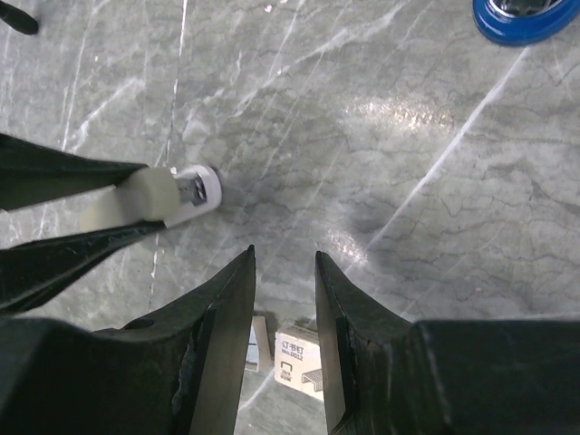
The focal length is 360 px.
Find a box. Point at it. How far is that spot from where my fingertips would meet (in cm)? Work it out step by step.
Where the fingertips would meet: pixel (283, 259), depth ≈ 14.9 cm
Box: pixel (296, 357), depth ≈ 18.8 cm
Ahead = object depth - fingertip depth = 18.8 - 14.9 = 3.9 cm
Right of the fingertips ≈ 0.5 cm
Down from the fingertips ≈ 5.7 cm
Straight-line distance = √(ahead² + right² + down²) = √(3.9² + 0.5² + 5.7²) = 6.9 cm
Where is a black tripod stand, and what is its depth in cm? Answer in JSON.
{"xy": [16, 18], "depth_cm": 31.6}
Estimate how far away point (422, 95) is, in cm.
15.8
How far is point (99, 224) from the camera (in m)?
0.23
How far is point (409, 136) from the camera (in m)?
0.16
